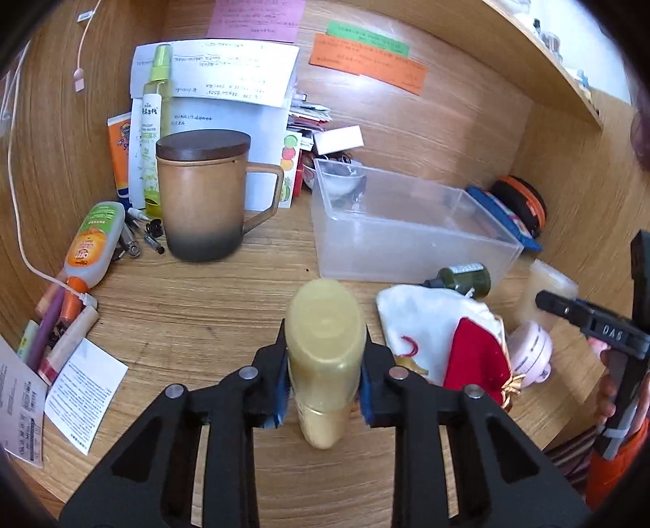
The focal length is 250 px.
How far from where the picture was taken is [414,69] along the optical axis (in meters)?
0.33

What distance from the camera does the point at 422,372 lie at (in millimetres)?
164

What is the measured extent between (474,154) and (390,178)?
292mm

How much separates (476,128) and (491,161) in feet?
0.33

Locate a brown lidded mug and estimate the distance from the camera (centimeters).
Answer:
(203, 195), 18.3 centimeters

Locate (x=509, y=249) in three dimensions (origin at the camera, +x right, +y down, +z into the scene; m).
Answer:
(0.226, -0.017, 0.245)

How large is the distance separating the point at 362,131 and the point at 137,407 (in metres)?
0.48

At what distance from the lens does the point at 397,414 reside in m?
0.06

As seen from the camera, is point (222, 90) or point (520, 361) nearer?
point (520, 361)

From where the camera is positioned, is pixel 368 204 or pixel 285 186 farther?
pixel 368 204

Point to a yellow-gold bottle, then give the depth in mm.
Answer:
[325, 345], 65 mm

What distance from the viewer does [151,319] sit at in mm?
164

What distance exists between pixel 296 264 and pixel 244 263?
0.05 metres

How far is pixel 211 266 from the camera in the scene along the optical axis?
0.745 ft

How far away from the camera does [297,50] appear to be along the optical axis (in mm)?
174

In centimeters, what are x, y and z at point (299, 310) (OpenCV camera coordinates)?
(-0.8, 1.4, 7.4)

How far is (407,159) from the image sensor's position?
0.45 meters

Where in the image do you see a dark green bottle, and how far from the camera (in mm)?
(467, 278), 227 mm

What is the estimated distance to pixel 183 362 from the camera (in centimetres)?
14.7

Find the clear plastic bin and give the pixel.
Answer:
[410,252]

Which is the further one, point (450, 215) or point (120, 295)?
point (450, 215)
